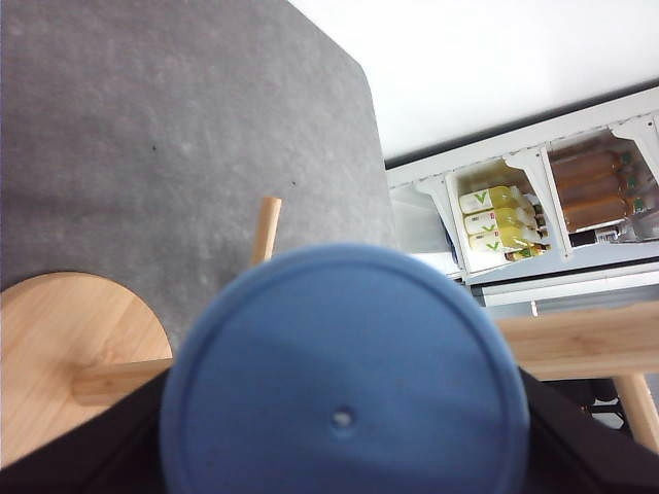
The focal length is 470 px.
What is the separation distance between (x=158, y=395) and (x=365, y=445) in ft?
0.153

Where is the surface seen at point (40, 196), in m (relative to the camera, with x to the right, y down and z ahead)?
(-0.199, -0.033, 0.310)

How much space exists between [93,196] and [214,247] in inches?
4.97

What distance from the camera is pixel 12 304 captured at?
272 mm

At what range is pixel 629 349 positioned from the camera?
167 mm

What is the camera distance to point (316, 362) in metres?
0.074

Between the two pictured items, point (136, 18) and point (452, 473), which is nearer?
point (452, 473)

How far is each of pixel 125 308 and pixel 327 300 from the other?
0.992ft

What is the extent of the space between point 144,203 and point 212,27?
24.3 centimetres

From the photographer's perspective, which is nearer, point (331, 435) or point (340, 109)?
point (331, 435)

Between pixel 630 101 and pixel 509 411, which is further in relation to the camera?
pixel 630 101

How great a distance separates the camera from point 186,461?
0.073 metres

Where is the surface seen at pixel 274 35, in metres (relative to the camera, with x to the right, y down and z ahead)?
(-0.093, -0.286, 0.638)

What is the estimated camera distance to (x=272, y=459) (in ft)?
0.237

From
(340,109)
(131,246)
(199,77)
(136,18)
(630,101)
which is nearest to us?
(131,246)

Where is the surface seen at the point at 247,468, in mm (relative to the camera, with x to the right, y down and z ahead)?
(-15, 34, 72)

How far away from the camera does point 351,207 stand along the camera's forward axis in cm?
75.4

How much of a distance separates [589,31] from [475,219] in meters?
0.786

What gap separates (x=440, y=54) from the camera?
38.90 inches

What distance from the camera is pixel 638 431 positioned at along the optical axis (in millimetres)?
174

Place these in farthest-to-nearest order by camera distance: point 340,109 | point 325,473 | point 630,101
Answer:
1. point 630,101
2. point 340,109
3. point 325,473

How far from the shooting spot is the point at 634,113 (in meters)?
1.384

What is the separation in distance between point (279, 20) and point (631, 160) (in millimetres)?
1316
